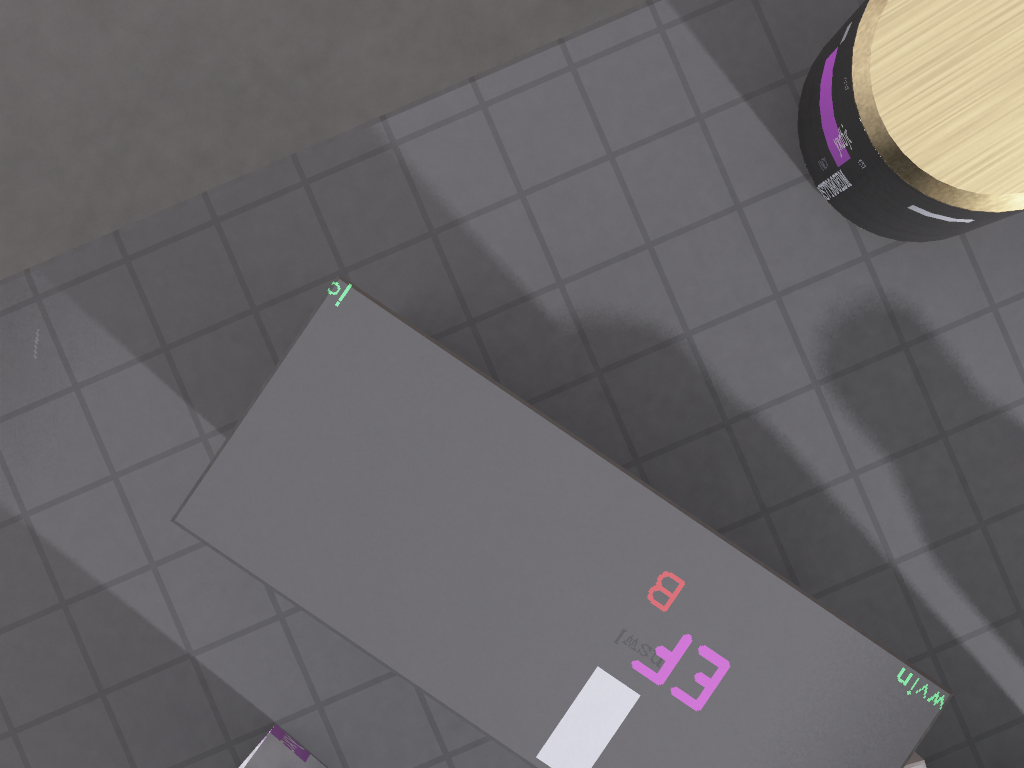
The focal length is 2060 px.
camera depth of the point at (x=986, y=123): 530 millimetres.
camera depth of the point at (x=854, y=59): 534 millimetres.
camera depth of the point at (x=998, y=163): 530 millimetres.
